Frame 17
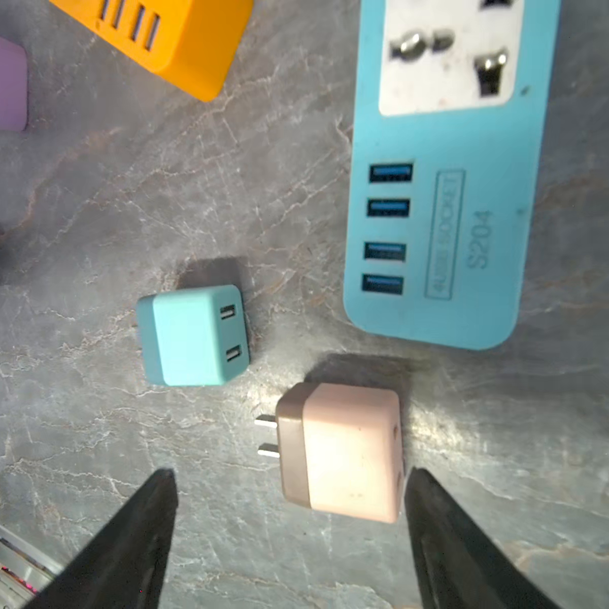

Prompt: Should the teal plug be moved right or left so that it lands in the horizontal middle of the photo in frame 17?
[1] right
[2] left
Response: [1]

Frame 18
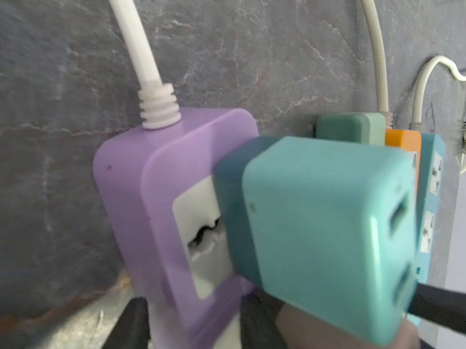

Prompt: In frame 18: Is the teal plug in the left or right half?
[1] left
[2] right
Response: [2]

